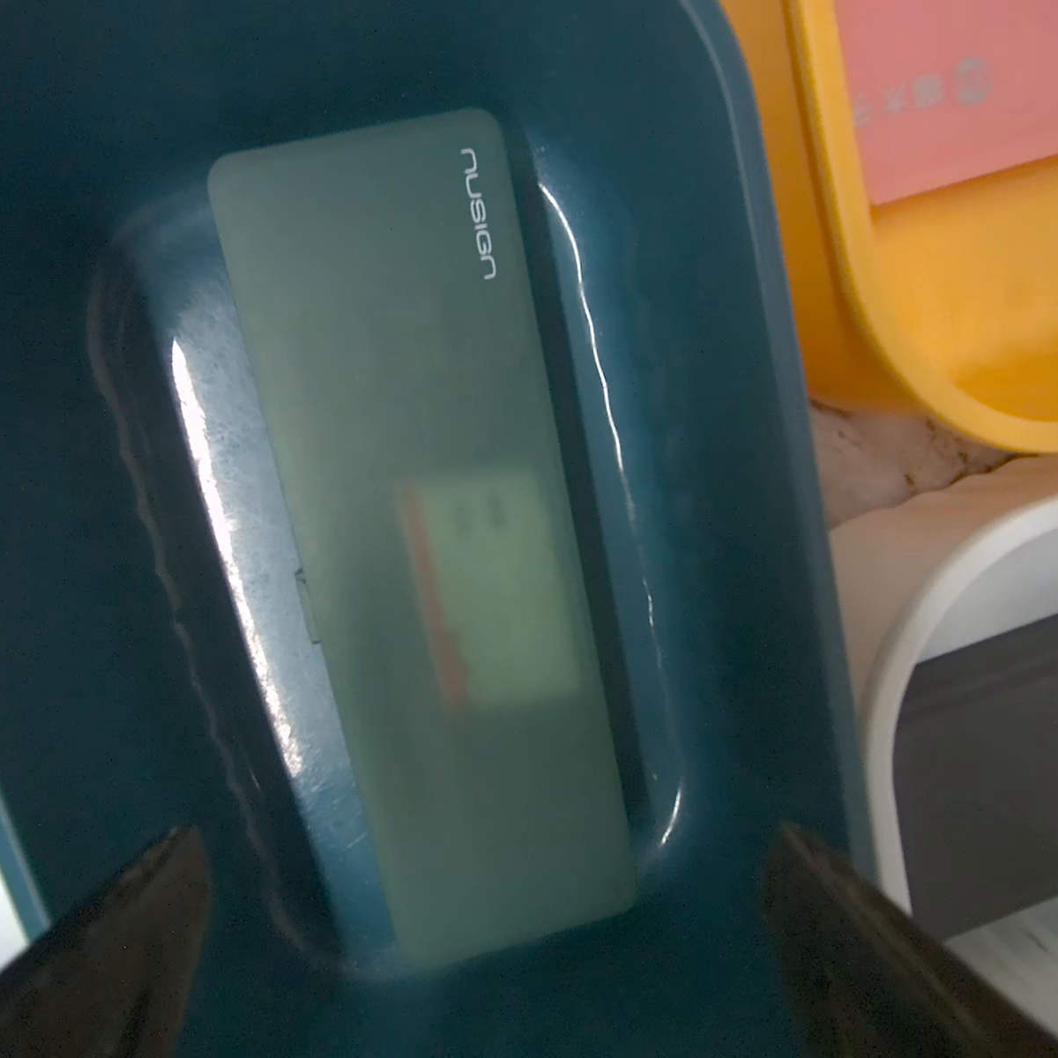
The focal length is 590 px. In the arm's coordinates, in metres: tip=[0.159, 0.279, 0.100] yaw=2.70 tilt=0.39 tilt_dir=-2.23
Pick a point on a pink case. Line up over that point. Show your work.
Pink case: at (985, 85)
Going straight down, the gripper lands at: (471, 713)
Offset right in the picture ~ 0.129 m
Offset up in the picture ~ 0.149 m
Picture right, in the arm's axes = (cos(yaw), sin(yaw)) = (cos(2.70), sin(2.70)) = (-0.904, 0.427)
Picture up, in the arm's axes = (-sin(yaw), cos(yaw)) = (-0.427, -0.904)
Move = offset right * picture right + offset up * picture up = 0.129 * (-0.904, 0.427) + 0.149 * (-0.427, -0.904) = (-0.180, -0.080) m
Target = tip + move = (0.159, 0.279) + (-0.180, -0.080) = (-0.021, 0.199) m
Distance to move = sqrt((-0.180)**2 + (-0.080)**2) = 0.197 m
Already lined up (within 0.02 m)? 0.197 >= 0.02, so no
